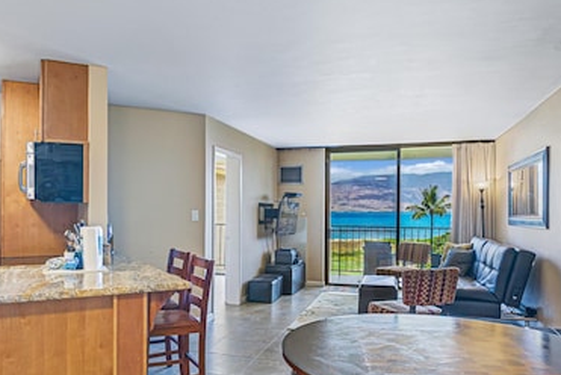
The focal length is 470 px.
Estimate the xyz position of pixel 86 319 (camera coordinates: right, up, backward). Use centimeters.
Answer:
(-101, -69, -236)

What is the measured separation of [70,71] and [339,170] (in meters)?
5.31

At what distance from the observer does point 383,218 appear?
7.72 meters

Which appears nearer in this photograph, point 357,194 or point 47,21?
point 47,21

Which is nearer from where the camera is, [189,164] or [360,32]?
[360,32]

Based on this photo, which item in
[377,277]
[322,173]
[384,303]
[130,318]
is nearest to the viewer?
[130,318]

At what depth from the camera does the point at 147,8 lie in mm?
2460

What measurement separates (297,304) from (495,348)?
4.85m

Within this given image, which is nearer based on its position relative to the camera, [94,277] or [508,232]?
[94,277]

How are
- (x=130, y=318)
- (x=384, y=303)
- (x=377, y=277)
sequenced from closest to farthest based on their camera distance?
(x=130, y=318) → (x=384, y=303) → (x=377, y=277)

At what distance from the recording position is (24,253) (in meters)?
3.64

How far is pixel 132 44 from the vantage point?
9.80 feet

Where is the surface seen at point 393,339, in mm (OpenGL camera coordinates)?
(394, -534, -1635)

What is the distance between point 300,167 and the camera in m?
8.00

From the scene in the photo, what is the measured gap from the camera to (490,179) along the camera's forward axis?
680cm

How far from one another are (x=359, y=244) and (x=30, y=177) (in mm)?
5898

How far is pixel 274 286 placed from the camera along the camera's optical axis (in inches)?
254

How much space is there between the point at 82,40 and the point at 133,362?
1961 millimetres

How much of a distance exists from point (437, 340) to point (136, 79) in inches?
122

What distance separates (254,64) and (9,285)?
7.08ft

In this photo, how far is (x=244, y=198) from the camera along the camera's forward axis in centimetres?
643

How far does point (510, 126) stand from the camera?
5791 mm

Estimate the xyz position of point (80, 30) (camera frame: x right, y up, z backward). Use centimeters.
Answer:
(-119, 92, -274)
